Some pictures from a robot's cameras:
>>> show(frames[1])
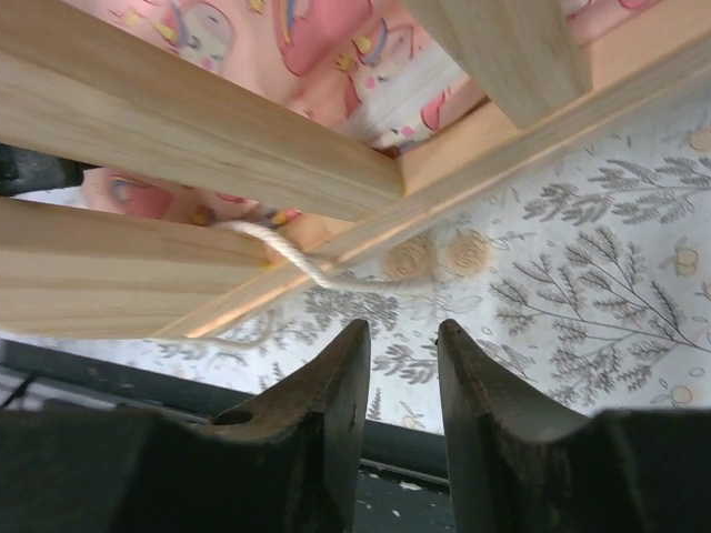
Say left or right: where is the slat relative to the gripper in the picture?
Left

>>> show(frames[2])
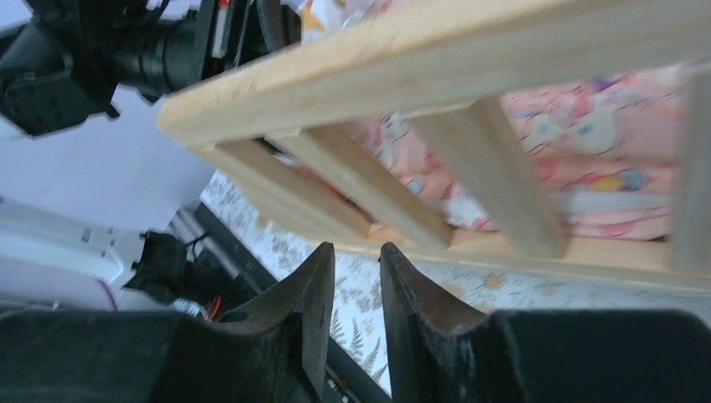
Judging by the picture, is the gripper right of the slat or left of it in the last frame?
Left

